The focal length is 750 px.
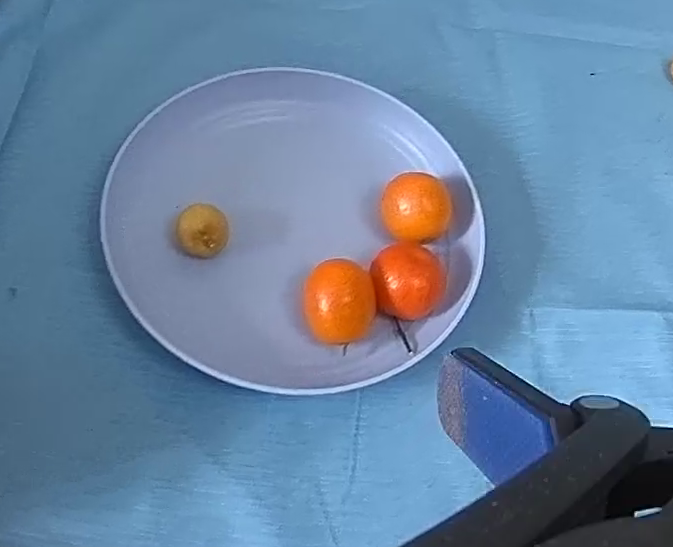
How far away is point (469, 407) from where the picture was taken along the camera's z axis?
0.132 m

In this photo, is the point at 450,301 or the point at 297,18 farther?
the point at 297,18

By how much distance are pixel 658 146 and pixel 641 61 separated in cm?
7.6

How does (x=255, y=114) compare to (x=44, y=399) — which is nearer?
(x=44, y=399)

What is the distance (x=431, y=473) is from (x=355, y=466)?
3.6cm

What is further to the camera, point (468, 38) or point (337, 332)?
point (468, 38)

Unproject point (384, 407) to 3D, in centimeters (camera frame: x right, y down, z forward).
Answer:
(2.4, 6.3, 34.7)

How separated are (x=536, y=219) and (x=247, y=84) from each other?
0.180 meters

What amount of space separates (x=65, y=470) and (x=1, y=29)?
0.280 metres

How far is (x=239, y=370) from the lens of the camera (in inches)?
13.26

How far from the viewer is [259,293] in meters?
0.364

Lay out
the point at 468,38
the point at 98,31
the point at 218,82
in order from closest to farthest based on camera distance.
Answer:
the point at 218,82, the point at 98,31, the point at 468,38

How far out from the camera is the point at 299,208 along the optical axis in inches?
15.29

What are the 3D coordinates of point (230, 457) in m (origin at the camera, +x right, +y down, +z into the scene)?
(-0.045, 0.083, 0.325)

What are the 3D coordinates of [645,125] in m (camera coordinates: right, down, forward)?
(0.208, -0.090, 0.457)

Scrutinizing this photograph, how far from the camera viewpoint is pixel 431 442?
1.123ft

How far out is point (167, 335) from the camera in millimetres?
328

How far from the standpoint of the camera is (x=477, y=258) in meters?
0.368

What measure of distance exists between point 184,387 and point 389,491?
106mm

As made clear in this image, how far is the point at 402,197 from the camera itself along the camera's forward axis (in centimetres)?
37.1

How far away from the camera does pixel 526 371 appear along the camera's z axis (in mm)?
365

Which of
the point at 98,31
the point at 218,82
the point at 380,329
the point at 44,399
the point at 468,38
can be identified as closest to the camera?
the point at 44,399

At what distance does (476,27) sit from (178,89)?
20.7cm
